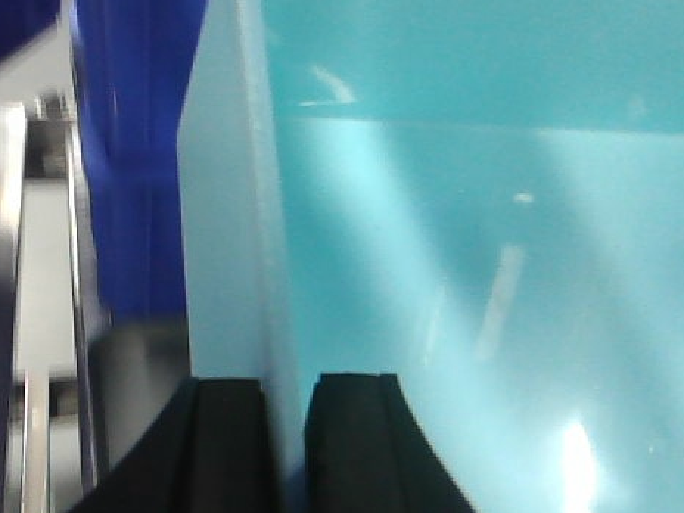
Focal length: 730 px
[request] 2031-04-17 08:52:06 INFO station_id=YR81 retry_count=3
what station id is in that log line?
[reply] The station id is YR81.
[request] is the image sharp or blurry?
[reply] Blurry, soft focus
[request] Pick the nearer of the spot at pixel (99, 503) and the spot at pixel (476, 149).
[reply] spot at pixel (99, 503)
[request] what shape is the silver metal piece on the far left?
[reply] It's long and thin, like upright bars or rails.
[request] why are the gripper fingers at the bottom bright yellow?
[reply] They aren't yellow, the fingers at the bottom edge are black.
